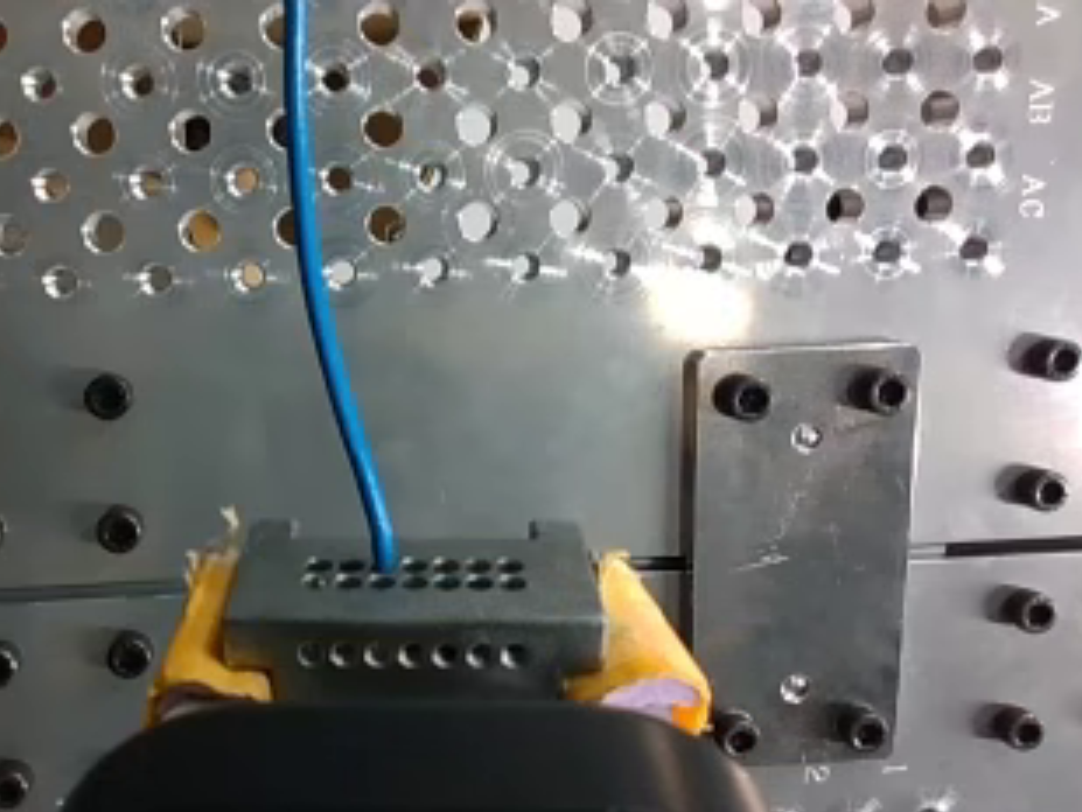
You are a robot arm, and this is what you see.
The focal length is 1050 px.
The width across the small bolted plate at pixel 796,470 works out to 2.0 inches.
